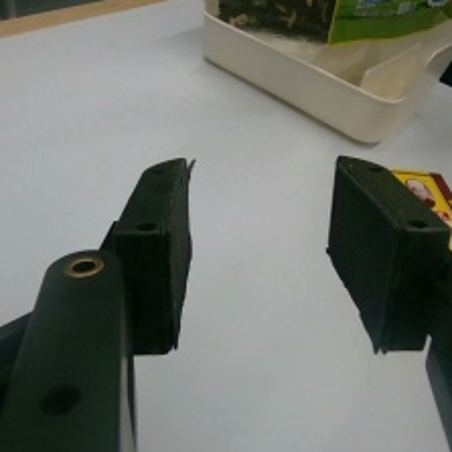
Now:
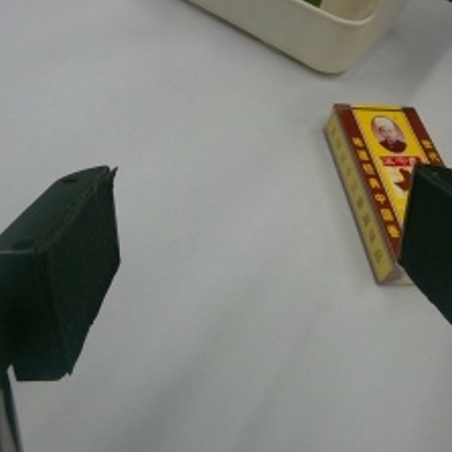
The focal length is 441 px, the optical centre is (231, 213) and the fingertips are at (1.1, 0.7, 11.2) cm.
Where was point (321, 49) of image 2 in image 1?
[360, 122]
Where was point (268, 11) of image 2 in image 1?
[315, 90]
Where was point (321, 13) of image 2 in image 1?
[361, 91]
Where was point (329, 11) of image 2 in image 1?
[367, 90]
